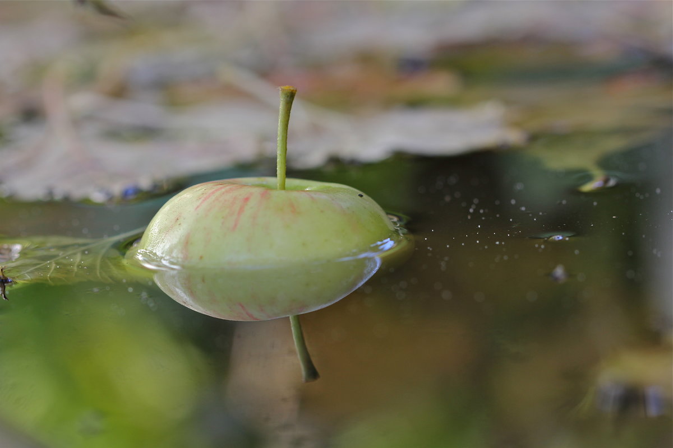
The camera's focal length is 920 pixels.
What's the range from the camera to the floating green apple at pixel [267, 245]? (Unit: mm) 148mm
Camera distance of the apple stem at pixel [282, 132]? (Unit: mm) 159mm
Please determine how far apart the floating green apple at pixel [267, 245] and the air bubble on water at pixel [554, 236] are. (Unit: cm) 5.1cm
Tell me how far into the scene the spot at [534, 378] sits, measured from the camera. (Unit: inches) 4.7in
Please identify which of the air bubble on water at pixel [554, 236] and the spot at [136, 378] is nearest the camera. the spot at [136, 378]
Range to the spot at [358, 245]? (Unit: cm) 15.4cm
